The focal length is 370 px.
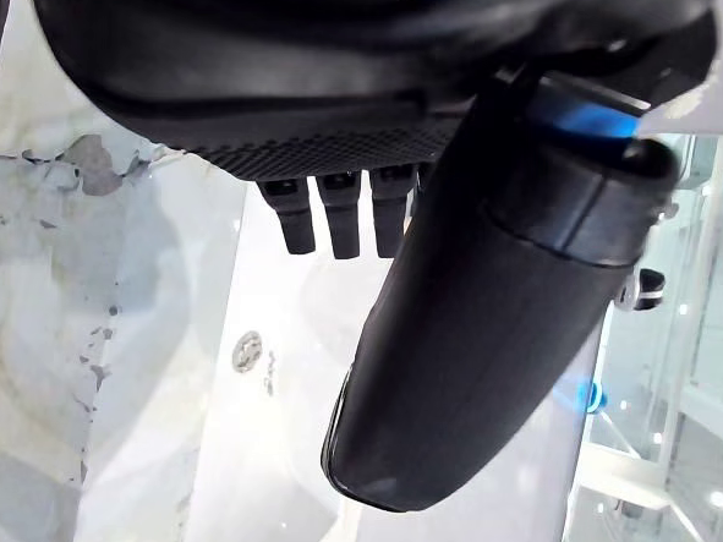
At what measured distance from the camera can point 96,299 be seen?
190 millimetres

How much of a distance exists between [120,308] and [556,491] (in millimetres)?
535

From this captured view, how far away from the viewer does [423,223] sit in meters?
0.06

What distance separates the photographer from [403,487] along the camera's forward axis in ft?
0.27

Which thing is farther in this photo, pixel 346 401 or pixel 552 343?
pixel 346 401

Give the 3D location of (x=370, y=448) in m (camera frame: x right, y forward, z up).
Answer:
(0.002, 0.079, -0.038)

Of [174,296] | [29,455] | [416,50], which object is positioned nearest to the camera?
[416,50]

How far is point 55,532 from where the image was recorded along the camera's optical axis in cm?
18.9

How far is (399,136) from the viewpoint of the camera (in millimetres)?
72

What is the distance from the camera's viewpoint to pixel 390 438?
7.6 centimetres

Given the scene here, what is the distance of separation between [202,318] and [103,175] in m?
0.11

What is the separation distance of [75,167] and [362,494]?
0.605 ft

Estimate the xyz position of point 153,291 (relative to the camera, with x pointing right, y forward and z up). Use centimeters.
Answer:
(-11.9, 21.8, -1.2)

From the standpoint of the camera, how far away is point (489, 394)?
6.6 centimetres

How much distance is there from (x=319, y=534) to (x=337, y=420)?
23.36 inches

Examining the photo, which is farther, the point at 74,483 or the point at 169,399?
the point at 169,399

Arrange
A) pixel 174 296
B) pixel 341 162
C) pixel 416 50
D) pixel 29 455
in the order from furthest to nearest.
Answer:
pixel 174 296
pixel 29 455
pixel 341 162
pixel 416 50

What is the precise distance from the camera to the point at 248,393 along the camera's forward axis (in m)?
0.53

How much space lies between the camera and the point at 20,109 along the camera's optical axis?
178 mm

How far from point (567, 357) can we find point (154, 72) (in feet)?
0.25

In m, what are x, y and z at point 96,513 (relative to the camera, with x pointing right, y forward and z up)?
(-0.148, 0.208, -0.135)

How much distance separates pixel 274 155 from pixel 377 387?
0.05m

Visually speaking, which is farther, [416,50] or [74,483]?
[74,483]
